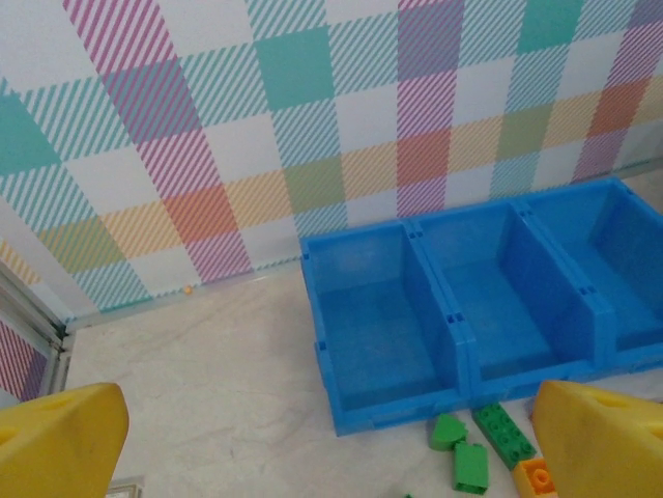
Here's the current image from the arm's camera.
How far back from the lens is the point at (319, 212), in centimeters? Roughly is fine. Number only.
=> 66
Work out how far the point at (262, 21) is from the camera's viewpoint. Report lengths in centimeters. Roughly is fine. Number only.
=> 45
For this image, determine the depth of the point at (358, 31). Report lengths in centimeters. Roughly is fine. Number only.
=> 49
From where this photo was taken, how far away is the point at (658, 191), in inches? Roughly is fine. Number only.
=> 28
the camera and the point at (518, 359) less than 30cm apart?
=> nope
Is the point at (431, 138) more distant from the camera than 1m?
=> nope
